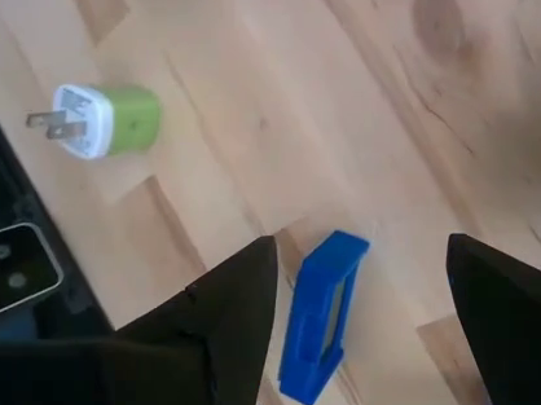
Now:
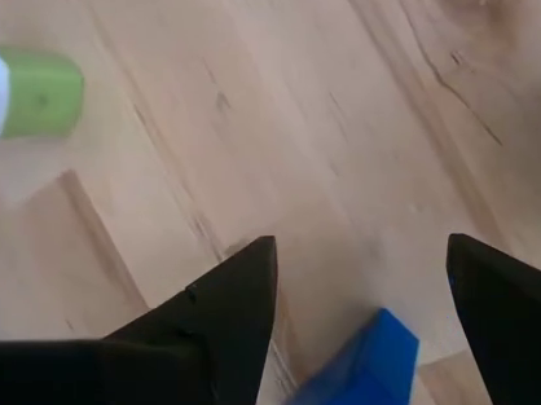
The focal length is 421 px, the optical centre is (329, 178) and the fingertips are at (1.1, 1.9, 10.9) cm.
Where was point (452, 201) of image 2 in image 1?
[438, 198]
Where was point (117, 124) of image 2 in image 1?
[185, 139]
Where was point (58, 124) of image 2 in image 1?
[144, 141]
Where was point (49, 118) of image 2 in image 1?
[138, 137]
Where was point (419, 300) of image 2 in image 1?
[417, 276]
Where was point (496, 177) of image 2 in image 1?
[471, 181]
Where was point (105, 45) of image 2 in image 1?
[175, 80]
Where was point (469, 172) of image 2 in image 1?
[450, 177]
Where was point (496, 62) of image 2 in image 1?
[468, 93]
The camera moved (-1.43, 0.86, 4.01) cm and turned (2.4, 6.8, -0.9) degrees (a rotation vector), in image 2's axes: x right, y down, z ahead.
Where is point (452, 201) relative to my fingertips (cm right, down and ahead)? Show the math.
Same point in image 1: (438, 198)
Lens distortion: small
Corrected for the turn = (438, 198) rotated by (-2.4, -6.8, 0.9) degrees = (386, 216)
Shift in x = 386 - 452 = -66 px
Pixels from centre = 386 - 329 = 57 px
Depth = (focal length × move right - pixels from centre × move ahead) / shift = (421 × (-1.43) - 57 × 4.01) / (-66) = (-602.03 - 228.57) / (-66) = -830.6 / (-66) = 12.6 cm
Right of the camera = (x - centre x) × depth / focal length = (452 - 329) × 12.6 / 421 = 3.7 cm
Down from the camera = (y - centre y) × depth / focal length = (201 - 178) × 12.6 / 421 = 0.7 cm
Offset = (right, down, depth) - fingertips = (3.7, 0.7, 12.6) - (1.1, 1.9, 10.9) = (2.6, -1.2, 1.7) cm
Between the fingers? no
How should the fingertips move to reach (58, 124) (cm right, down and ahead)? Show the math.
Same point in image 1: (144, 141)
Lens distortion: small
Corrected for the turn = (144, 141) rotated by (-2.4, -6.8, 0.9) degrees = (82, 154)
Shift in y = 154 - 124 = 30 px
Pixels from centre = 154 - 178 = -24 px
Depth = (focal length × move down - pixels from centre × move ahead) / shift = (421 × 0.86 - (-24) × 4.01) / 30 = (362.06 - (-96.24)) / 30 = 458.3 / 30 = 15.3 cm
Right of the camera ≈ -10.0 cm
Down from the camera ≈ -2.0 cm
Offset = (right, down, depth) - fingertips = (-10.0, -2.0, 15.3) - (1.1, 1.9, 10.9) = (-11.1, -3.9, 4.4) cm
Between the fingers? no
